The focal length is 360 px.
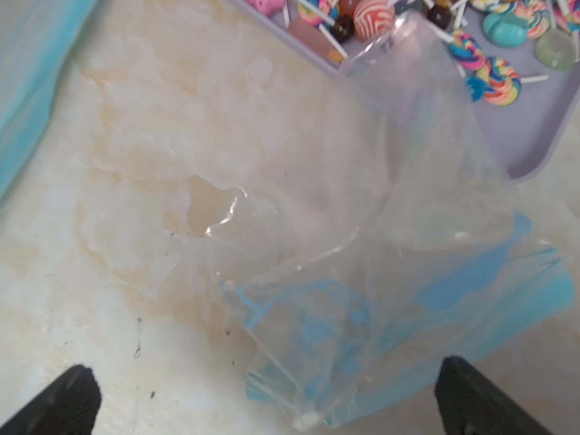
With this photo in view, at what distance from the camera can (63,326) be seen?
0.172 meters

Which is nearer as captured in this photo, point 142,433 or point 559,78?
point 142,433

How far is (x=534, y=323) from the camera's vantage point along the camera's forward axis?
20.3 cm

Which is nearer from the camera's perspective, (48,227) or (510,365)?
(48,227)

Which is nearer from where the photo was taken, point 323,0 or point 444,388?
point 444,388

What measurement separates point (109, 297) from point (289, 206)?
0.331ft

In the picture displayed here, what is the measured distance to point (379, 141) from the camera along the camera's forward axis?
0.206 metres

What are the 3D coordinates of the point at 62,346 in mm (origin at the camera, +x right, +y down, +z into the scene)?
(-110, 57, 171)

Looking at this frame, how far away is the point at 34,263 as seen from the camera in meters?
0.173

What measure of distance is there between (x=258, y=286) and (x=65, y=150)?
0.405ft

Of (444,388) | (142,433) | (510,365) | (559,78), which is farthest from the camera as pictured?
(559,78)

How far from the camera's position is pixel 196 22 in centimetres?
20.0

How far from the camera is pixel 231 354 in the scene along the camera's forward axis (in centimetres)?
18.1

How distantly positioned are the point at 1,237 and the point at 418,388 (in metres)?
0.222

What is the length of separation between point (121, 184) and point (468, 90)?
0.203 meters

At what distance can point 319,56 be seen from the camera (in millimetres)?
200

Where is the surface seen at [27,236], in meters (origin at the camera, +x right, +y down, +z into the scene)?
(-0.134, 0.009, 0.174)

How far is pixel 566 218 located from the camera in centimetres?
21.6

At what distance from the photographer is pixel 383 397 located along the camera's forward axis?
18.7 centimetres

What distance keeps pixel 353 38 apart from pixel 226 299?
0.156m

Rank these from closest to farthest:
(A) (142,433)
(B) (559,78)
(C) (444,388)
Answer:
1. (C) (444,388)
2. (A) (142,433)
3. (B) (559,78)

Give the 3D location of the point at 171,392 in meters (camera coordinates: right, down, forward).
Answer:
(-0.057, 0.078, 0.175)

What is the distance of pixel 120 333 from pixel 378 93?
0.184m
